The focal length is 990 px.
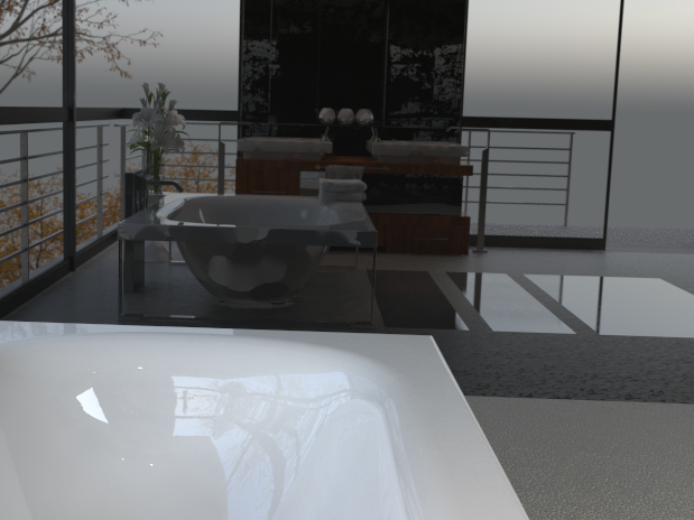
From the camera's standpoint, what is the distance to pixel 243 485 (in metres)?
2.46

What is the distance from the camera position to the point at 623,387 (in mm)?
4003

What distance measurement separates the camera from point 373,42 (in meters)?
3.77

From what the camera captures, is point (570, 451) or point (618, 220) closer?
point (570, 451)

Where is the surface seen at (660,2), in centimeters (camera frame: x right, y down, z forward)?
(116, -95, 378)

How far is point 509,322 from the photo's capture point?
12.9 ft

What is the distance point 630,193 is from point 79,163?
6.96 feet

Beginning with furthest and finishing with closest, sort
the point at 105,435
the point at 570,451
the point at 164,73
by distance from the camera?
the point at 164,73, the point at 570,451, the point at 105,435

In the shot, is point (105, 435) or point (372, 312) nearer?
point (105, 435)

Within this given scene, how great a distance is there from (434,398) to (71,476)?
93cm

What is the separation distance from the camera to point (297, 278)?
3.89 m

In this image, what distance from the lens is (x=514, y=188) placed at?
387 centimetres

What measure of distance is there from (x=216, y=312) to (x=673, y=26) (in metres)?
2.03

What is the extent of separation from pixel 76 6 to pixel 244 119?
30.3 inches

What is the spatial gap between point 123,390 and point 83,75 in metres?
1.67

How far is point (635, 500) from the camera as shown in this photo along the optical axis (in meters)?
2.98

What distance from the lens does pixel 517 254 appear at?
391cm

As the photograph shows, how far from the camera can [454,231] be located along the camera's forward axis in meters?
3.89

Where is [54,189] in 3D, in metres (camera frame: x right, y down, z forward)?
(-1.14, -0.27, 3.81)

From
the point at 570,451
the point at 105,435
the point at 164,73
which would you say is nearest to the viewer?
the point at 105,435

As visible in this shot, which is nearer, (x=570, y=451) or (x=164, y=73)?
(x=570, y=451)

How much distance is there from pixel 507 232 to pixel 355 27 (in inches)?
38.4

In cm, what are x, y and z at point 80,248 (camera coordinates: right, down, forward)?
(-105, -5, 385)
